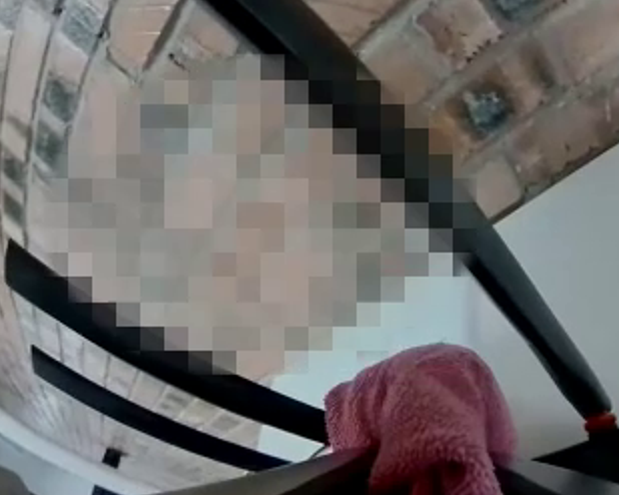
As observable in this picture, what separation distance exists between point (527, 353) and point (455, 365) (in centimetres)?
10.5

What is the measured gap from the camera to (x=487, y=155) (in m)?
0.215

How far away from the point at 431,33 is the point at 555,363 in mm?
222

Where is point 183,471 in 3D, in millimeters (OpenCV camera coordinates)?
(-661, 974, 1228)

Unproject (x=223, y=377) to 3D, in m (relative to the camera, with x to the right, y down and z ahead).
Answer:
(-0.032, 0.043, 0.103)

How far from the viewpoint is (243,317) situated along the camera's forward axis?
1.349 feet

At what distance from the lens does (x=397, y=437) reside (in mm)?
74

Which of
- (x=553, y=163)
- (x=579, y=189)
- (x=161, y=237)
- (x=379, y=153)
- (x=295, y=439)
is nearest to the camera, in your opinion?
(x=379, y=153)

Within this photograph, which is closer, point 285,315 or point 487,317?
point 487,317

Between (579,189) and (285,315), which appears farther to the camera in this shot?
(285,315)

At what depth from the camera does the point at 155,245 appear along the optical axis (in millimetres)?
366

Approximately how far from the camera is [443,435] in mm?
65

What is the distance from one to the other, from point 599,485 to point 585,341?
0.389ft

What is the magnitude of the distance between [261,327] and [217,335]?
0.261ft

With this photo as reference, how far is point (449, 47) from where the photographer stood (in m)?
0.183

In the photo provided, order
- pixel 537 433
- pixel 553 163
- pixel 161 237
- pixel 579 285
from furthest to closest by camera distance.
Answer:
pixel 161 237
pixel 553 163
pixel 579 285
pixel 537 433

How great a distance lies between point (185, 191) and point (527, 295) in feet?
1.037

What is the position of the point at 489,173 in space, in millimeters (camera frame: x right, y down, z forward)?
(145, -68, 223)

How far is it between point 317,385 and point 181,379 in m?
0.276

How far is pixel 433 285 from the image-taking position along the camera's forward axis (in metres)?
0.268

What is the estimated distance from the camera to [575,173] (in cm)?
18.7

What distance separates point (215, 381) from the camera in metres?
0.102
